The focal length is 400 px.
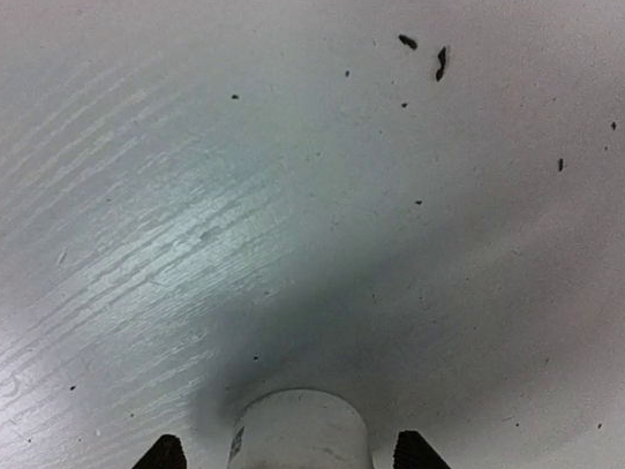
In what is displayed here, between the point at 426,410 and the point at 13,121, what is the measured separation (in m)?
0.14

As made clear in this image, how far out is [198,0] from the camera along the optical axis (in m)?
0.08

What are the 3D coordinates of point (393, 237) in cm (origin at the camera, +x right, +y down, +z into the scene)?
(1.8, 0.1, 8.9)

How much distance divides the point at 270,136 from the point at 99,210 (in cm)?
4.4

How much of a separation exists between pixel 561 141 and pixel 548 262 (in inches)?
1.23

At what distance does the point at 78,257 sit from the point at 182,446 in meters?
0.06

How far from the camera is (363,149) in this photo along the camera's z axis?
85 millimetres

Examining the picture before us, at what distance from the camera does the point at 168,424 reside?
9.8 cm

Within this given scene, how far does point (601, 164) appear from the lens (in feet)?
0.28

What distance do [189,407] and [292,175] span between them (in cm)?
6.7

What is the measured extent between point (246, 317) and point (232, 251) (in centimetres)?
1.6

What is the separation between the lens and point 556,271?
9.3 cm

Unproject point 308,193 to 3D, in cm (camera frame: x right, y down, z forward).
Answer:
(-0.1, -0.9, 8.6)

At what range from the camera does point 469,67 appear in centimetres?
8.1

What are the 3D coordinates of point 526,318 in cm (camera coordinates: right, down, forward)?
(5.8, 2.2, 9.5)

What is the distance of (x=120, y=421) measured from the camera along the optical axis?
9.8cm

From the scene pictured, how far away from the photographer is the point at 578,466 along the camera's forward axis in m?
0.11

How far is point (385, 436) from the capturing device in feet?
0.33
